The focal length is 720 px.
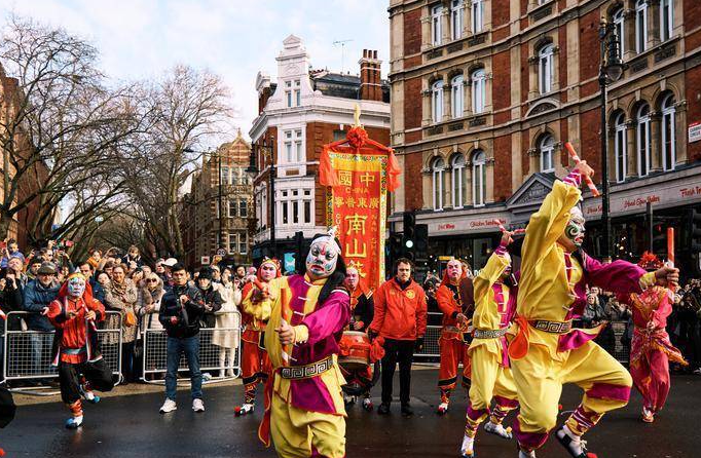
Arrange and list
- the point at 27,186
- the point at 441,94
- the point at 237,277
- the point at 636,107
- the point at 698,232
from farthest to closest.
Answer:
the point at 27,186 → the point at 441,94 → the point at 636,107 → the point at 237,277 → the point at 698,232

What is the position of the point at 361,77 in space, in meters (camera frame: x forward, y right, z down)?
(50.78, 0.80, -10.50)

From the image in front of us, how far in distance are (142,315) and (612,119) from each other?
18.6 metres

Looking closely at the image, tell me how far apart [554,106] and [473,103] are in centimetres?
496

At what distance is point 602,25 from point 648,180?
7308 millimetres

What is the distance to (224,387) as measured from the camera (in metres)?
12.5

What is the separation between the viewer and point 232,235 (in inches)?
2694

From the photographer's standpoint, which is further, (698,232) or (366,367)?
(698,232)

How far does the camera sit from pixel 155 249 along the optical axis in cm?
4208

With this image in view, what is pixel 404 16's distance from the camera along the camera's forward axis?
3432 centimetres

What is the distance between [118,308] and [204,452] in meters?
5.66

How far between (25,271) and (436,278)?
8625 millimetres

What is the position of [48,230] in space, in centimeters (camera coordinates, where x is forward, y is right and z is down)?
(3542, -1424, 11)

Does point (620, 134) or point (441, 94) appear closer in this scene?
point (620, 134)

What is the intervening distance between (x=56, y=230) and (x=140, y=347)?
2503 centimetres

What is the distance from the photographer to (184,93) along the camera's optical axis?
37439 mm

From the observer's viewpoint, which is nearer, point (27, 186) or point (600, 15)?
point (600, 15)

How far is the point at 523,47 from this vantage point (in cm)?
2881

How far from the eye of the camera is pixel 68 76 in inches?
1083

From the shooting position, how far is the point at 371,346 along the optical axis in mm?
9025

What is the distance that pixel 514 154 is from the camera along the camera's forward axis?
28.9 m

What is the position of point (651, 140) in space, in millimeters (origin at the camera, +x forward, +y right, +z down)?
(22983, 9757, -2892)

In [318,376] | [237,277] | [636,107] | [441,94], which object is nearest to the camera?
[318,376]
